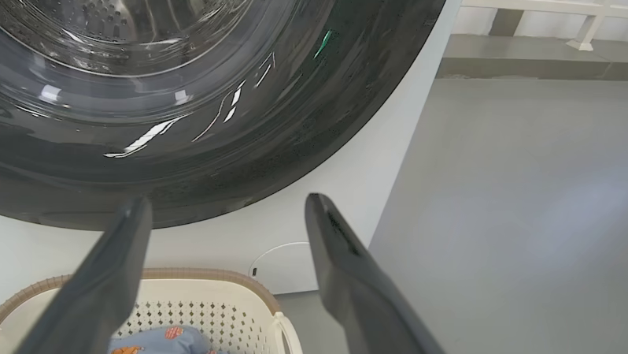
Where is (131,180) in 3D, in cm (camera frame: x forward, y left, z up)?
(31.0, 15.1, -0.5)

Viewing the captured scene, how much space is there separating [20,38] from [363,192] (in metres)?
0.370

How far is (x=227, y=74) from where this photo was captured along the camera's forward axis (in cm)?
32.9

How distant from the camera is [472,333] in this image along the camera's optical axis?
0.599 meters

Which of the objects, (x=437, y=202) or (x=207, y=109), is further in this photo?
(x=437, y=202)

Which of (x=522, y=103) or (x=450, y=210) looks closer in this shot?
(x=450, y=210)

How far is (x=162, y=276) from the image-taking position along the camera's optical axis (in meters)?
0.414

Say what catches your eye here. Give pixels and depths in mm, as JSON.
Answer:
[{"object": "white railing", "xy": [563, 6], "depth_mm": 1426}]

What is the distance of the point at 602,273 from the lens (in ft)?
2.451

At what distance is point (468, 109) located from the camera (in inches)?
46.07

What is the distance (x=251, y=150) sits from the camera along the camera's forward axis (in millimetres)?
325

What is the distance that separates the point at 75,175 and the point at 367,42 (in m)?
0.251

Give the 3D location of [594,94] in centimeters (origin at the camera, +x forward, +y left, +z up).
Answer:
(137.6, -87.8, 26.6)

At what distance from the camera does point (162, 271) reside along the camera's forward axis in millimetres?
411

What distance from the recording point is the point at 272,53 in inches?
12.17

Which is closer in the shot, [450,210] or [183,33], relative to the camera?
[183,33]

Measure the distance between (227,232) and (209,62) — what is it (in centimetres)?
19.6

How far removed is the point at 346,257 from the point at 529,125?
120.7cm
